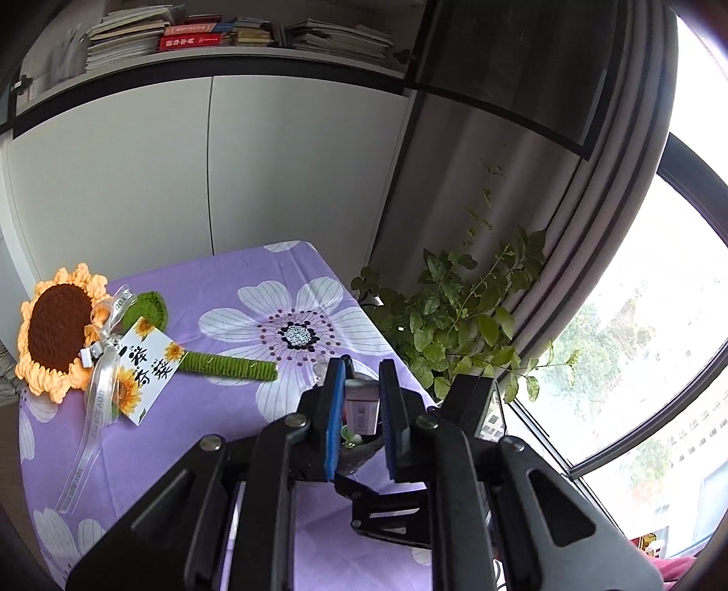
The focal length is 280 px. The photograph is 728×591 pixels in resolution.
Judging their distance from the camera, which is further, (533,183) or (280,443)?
(533,183)

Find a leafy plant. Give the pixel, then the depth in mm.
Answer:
(455, 328), 596 mm

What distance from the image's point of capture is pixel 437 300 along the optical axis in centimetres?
56.4

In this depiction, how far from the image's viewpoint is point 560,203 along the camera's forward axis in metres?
0.49

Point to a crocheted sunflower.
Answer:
[59, 332]

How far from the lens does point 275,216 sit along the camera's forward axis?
2.226 ft

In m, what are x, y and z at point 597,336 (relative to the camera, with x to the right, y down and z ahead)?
(0.974, 0.166, 0.866)

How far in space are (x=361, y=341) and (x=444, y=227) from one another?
52.7 centimetres

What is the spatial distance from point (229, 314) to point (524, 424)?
1.14m

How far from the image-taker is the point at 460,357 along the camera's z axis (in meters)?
0.66

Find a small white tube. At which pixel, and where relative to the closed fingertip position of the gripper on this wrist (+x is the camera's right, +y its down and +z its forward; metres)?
(363, 412), offset (-0.001, 0.019, -0.008)

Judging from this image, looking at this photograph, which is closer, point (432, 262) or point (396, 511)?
point (396, 511)

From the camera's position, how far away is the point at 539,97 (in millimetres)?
381

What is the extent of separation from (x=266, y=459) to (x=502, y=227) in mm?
697

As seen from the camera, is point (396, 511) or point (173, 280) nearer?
point (396, 511)

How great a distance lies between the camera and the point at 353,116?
59.1 cm

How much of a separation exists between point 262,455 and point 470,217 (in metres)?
0.75

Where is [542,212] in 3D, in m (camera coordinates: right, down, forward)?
(0.407, -0.194, 0.528)

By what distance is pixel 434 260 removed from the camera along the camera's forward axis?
53.6cm

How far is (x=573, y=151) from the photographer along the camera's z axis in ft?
1.24
